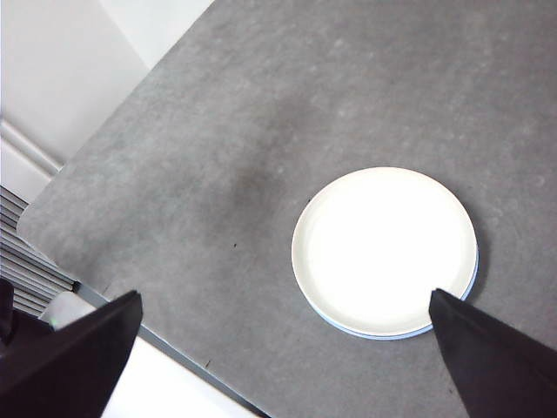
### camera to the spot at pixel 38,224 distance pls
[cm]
72.4 centimeters.

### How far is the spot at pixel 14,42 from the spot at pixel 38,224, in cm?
77.7 centimeters.

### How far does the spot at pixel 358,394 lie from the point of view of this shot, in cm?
39.8 centimeters.

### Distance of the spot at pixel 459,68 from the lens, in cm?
57.5 centimeters.

